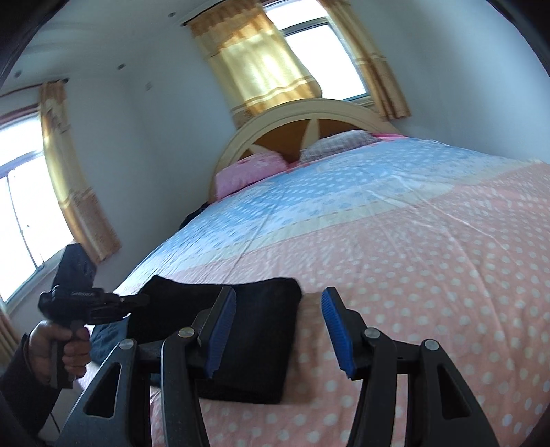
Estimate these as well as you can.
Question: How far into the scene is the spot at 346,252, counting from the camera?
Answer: about 12.1 in

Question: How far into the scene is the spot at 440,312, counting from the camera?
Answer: about 5.4 in

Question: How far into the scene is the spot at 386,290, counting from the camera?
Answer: about 7.8 in

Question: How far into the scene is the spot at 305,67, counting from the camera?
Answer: about 56.1 in

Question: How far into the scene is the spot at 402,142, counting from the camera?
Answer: about 37.3 in

